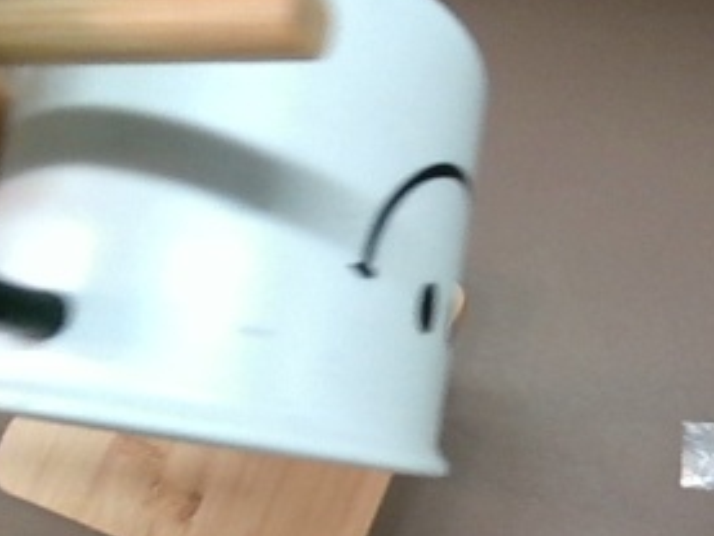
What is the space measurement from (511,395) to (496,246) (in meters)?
0.069

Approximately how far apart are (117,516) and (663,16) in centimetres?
33.9

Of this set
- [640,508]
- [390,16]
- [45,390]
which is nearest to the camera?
[45,390]

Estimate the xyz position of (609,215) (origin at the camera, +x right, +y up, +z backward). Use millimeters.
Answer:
(116, 24, -452)

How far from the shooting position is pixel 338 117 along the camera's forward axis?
16.9 cm

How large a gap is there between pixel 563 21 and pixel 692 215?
0.113 meters

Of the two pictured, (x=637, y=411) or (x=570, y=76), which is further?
(x=570, y=76)

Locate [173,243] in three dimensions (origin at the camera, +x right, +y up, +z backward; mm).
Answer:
(-27, 3, -159)

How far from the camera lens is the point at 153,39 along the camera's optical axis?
4.97 inches

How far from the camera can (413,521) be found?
422mm

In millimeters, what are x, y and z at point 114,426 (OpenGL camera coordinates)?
(-36, -24, -156)

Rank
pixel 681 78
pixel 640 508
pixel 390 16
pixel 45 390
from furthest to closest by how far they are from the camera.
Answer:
pixel 681 78, pixel 640 508, pixel 390 16, pixel 45 390

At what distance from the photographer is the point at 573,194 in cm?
45.7

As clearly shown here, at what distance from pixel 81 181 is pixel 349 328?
1.85 inches

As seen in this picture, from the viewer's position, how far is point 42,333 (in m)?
0.155

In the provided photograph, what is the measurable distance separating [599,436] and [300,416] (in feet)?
0.959

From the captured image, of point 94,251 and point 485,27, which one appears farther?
point 485,27

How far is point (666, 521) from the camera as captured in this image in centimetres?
41.0

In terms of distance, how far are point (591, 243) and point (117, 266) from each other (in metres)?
0.325

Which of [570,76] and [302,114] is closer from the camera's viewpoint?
[302,114]

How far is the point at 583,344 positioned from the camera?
43.6cm

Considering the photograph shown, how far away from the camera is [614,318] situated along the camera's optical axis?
43.8 cm

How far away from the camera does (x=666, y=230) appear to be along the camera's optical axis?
1.467 feet
